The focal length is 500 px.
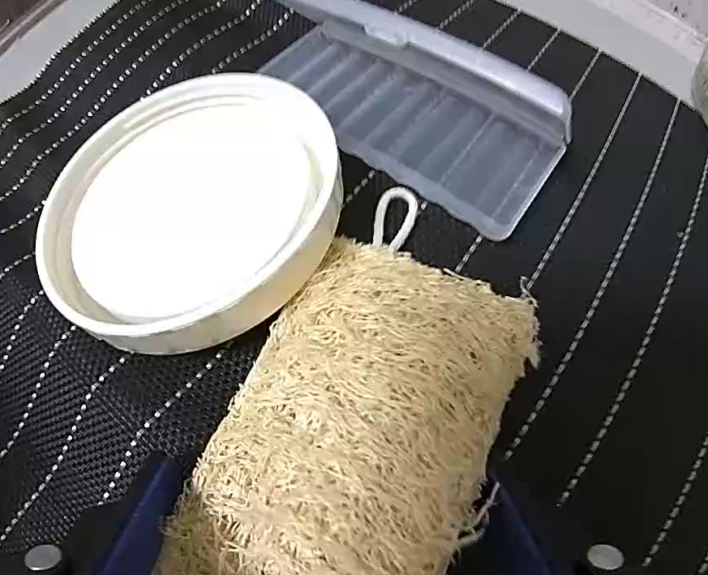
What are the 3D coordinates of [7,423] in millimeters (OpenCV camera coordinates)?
(-110, 41, 126)

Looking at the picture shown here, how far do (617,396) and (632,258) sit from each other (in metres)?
0.04

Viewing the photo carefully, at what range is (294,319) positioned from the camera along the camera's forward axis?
11.9cm

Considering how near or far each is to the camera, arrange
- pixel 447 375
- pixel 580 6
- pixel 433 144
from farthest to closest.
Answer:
pixel 580 6 → pixel 433 144 → pixel 447 375

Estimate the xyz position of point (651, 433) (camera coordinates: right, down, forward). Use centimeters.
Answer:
(8.5, 3.9, 11.9)

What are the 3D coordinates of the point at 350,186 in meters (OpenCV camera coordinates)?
(-0.001, -0.032, 0.153)

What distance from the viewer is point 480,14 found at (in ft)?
0.63

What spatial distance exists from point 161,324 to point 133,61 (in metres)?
0.14

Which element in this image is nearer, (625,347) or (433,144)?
(625,347)

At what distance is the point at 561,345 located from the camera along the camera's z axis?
0.13m

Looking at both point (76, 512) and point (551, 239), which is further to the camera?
point (551, 239)

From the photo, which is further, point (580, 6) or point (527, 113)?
point (580, 6)

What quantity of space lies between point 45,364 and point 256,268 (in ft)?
0.25

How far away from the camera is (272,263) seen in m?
0.11

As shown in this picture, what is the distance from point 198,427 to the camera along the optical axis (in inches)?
4.83

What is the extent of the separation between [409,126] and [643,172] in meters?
0.09

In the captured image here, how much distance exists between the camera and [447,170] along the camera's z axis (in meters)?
0.15

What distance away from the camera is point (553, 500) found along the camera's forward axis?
0.11 meters

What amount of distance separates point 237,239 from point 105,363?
0.174 feet

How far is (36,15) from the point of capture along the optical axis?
0.732 ft

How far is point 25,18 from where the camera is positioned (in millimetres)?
222

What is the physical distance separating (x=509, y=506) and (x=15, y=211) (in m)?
0.19

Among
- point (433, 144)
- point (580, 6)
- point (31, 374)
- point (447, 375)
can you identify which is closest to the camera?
point (447, 375)
